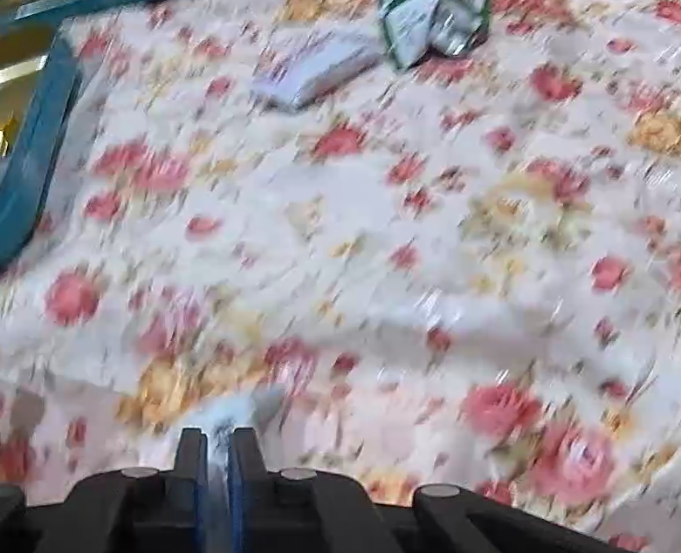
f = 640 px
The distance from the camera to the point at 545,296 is 214 mm.
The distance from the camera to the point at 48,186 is 297 mm.
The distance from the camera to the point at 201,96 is 326 mm.
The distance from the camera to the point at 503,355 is 210 mm.
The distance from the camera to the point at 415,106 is 291 mm.
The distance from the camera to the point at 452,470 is 181 mm.
